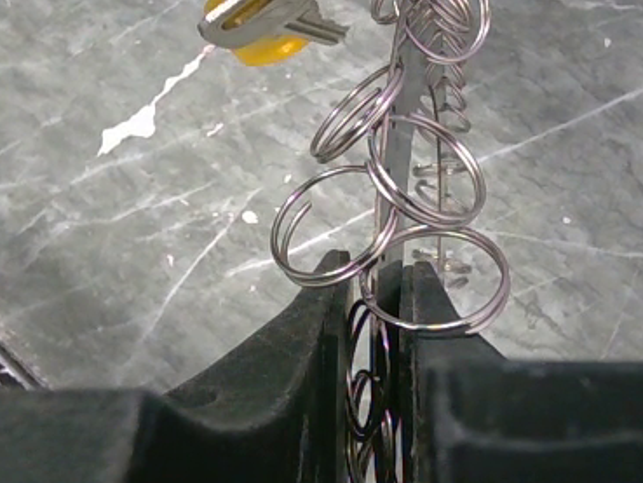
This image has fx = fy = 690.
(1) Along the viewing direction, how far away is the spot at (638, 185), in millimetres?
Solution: 363 mm
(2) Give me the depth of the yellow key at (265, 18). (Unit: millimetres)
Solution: 131 mm
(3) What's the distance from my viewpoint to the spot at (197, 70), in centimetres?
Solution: 38.8 cm
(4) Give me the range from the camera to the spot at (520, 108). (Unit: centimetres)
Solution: 37.2 cm
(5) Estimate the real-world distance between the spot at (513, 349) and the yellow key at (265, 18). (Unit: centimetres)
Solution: 27.3 cm
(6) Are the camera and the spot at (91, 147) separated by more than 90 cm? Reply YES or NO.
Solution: NO
